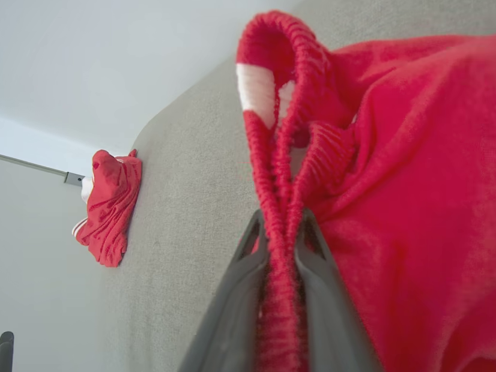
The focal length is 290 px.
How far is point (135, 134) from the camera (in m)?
0.983
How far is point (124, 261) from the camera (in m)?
0.465
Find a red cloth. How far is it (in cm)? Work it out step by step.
Location: (117, 171)
Edge pixels: (88, 201), (132, 210)
Span in the image = sqrt((132 - 88)^2 + (210 - 201)^2) = 45 px
Actual span ≈ 7.2 cm
Distance = focal length * actual span / span in the image = 290 * 7.2 / 45 = 46.4 cm
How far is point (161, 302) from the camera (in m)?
0.343
